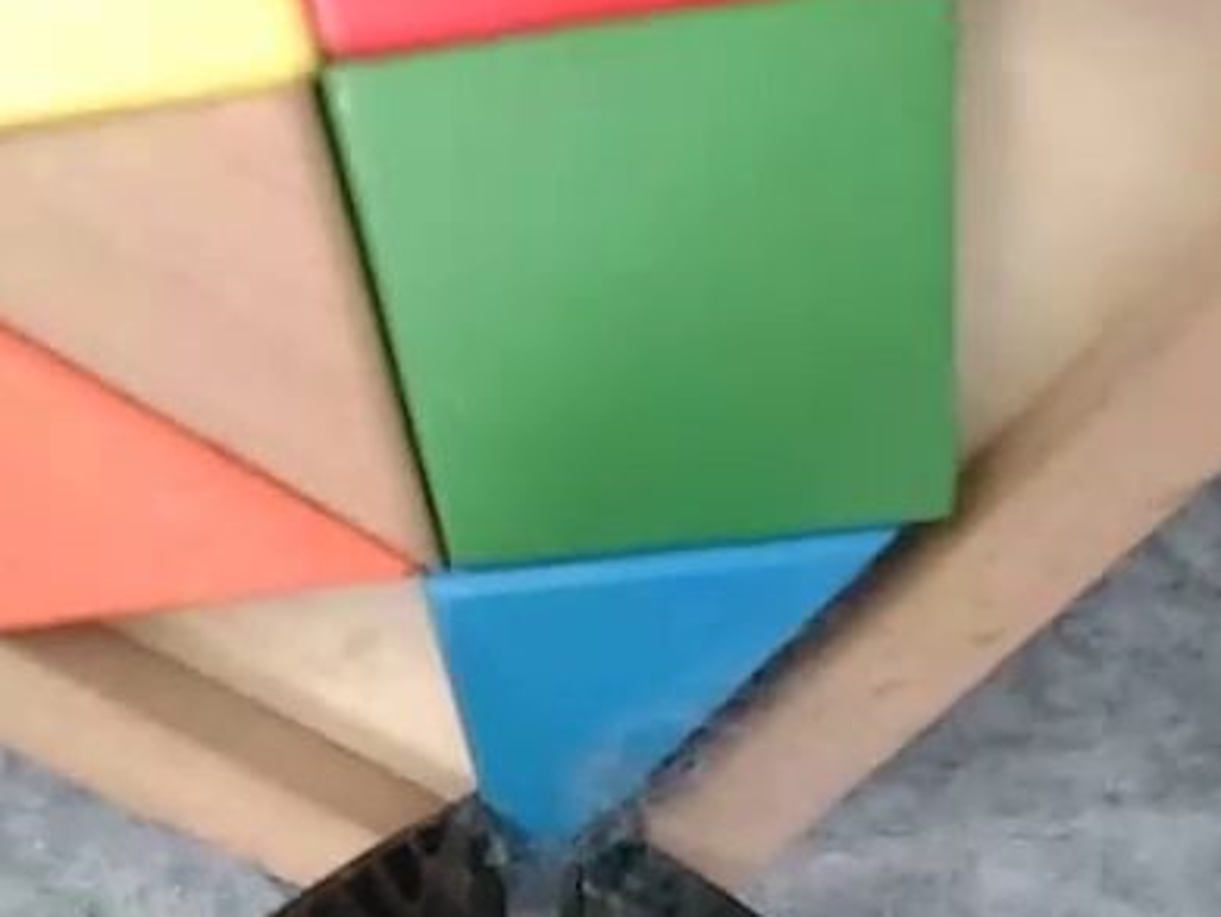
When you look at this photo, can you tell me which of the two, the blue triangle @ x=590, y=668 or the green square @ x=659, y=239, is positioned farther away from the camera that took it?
The blue triangle.
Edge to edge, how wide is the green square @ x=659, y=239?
~3.8 centimetres.
